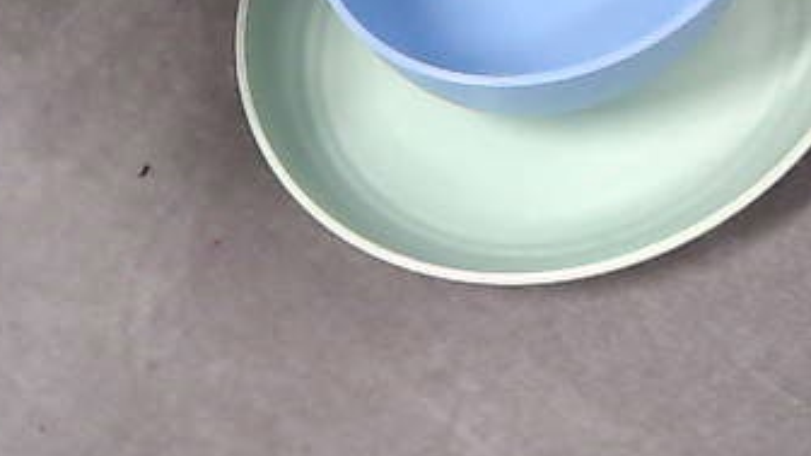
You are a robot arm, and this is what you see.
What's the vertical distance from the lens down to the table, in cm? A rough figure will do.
~31 centimeters
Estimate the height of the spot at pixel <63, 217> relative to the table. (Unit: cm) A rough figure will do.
~0 centimeters
